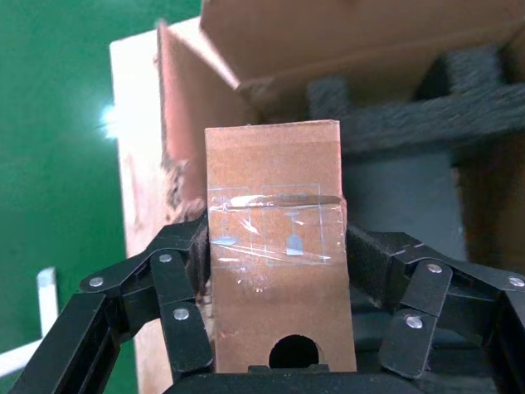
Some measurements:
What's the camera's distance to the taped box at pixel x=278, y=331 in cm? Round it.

Approx. 14 cm

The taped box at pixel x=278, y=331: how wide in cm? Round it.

Approx. 5 cm

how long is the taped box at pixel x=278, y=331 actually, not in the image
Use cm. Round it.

Approx. 8 cm

